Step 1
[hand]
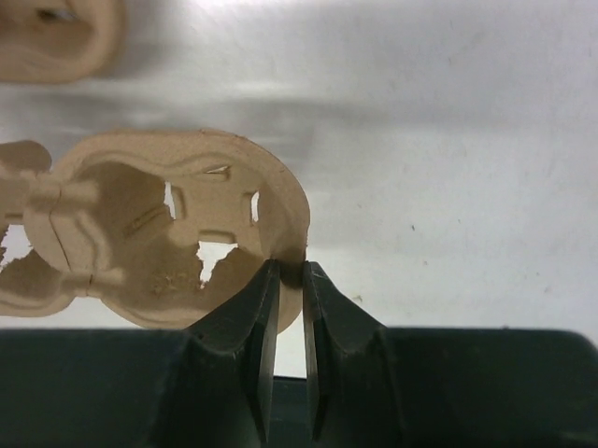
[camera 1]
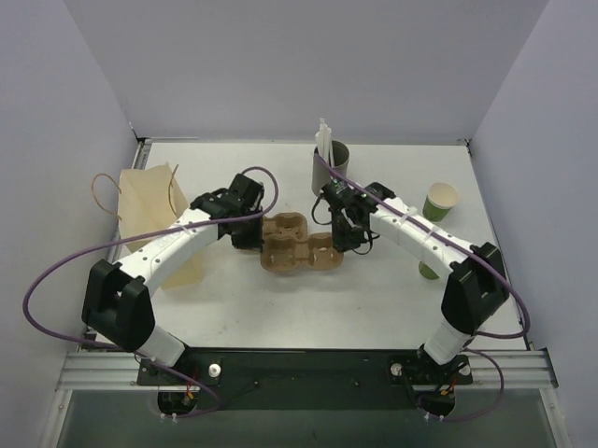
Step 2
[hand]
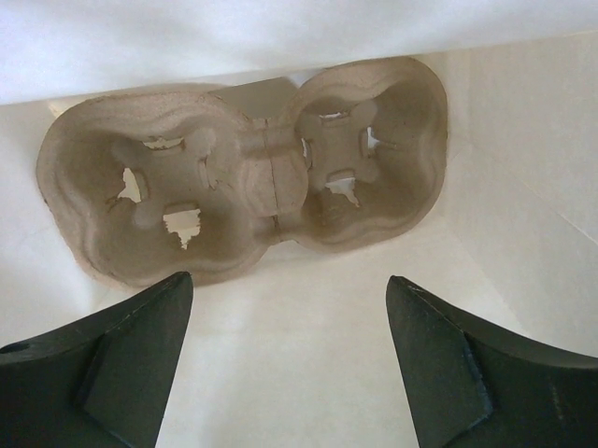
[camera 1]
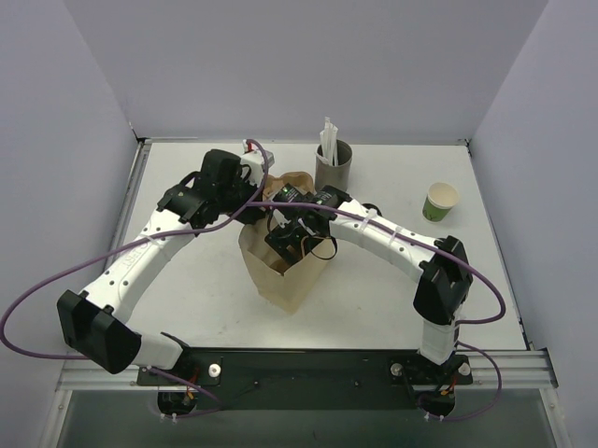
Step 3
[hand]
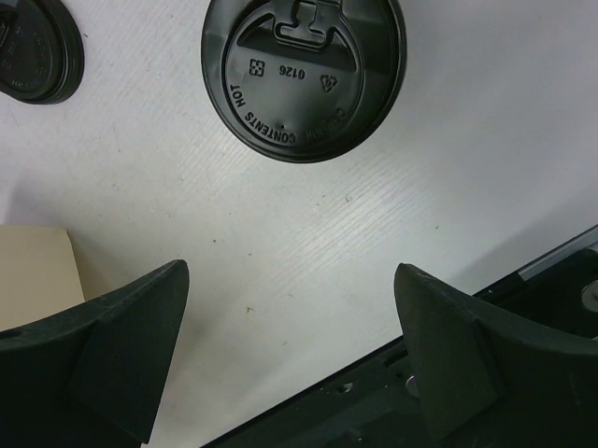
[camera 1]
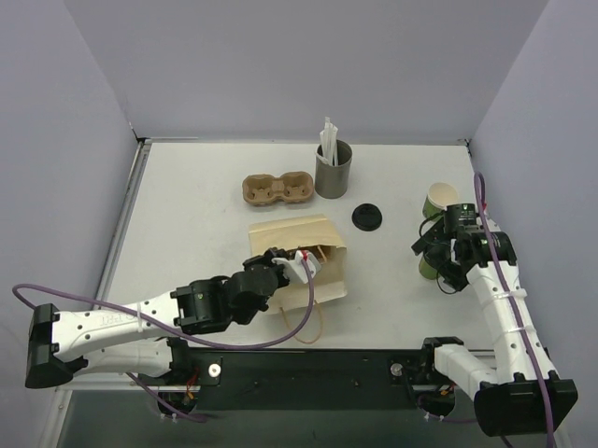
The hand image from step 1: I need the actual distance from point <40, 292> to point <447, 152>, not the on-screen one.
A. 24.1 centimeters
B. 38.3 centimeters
A. 24.1 centimeters
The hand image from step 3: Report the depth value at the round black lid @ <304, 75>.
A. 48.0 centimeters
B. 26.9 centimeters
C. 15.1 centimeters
C. 15.1 centimeters
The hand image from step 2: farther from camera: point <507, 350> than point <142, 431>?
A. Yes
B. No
B. No
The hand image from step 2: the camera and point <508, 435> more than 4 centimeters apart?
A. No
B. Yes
B. Yes
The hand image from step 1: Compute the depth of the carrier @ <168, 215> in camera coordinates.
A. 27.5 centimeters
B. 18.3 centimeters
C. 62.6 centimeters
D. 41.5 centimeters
B. 18.3 centimeters
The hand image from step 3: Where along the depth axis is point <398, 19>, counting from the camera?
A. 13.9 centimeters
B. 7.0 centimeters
A. 13.9 centimeters
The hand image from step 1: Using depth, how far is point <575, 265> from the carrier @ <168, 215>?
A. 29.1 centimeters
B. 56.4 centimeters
A. 29.1 centimeters
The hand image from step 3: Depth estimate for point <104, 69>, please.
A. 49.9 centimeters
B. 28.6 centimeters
B. 28.6 centimeters
